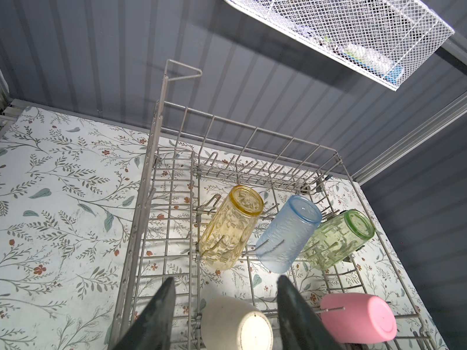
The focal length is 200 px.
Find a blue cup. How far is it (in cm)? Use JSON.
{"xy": [279, 246], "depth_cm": 37.2}
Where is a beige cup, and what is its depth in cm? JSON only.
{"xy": [234, 325], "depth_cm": 24.4}
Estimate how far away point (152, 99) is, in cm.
51.9
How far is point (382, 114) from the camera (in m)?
0.612
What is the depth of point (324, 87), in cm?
53.0
